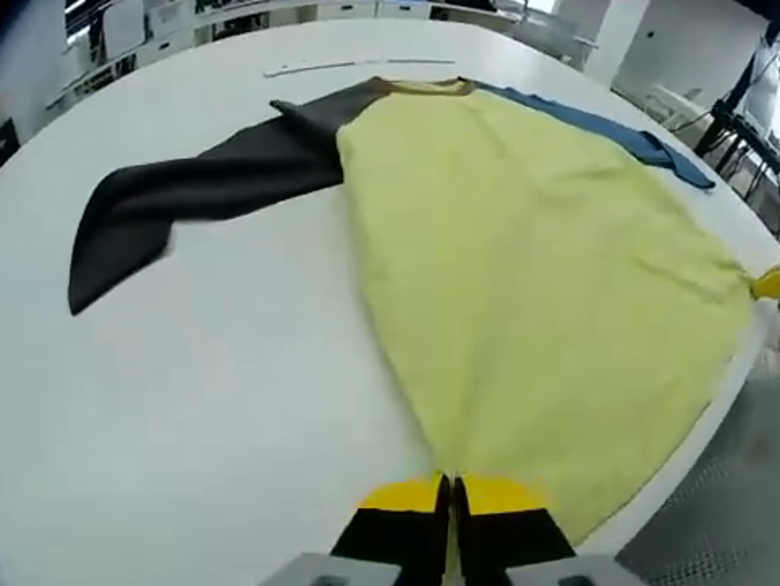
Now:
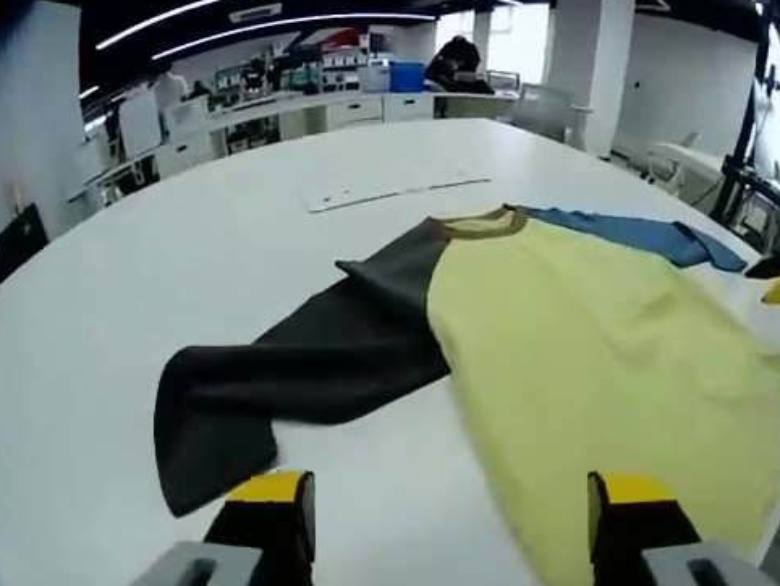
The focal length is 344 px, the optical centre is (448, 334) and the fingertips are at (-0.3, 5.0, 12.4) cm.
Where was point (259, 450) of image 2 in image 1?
[154, 244]
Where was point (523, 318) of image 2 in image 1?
[438, 150]
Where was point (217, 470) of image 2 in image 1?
[115, 264]
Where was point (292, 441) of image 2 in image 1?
[183, 234]
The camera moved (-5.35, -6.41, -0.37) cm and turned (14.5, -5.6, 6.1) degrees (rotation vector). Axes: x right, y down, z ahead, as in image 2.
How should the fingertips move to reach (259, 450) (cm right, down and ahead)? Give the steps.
Same point in image 1: (154, 244)
Lens distortion: too large to triangulate
Estimated depth ≈ 17.1 cm
Right of the camera ≈ -11.1 cm
Down from the camera ≈ 6.8 cm
Offset = (right, down, depth) − fingertips = (-11.1, 6.8, 17.1) − (-0.3, 5.0, 12.4) = (-10.8, 1.8, 4.7) cm
Would closing now pinch that exact spot? no
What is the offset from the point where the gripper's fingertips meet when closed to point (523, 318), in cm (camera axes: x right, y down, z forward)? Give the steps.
Same point in image 1: (438, 150)
Lens distortion: too large to triangulate
Estimated depth ≈ 26.4 cm
Right of the camera ≈ 5.9 cm
Down from the camera ≈ -1.3 cm
Offset = (right, down, depth) − fingertips = (5.9, -1.3, 26.4) − (-0.3, 5.0, 12.4) = (6.2, -6.3, 14.0) cm
Would closing now pinch that exact spot? no
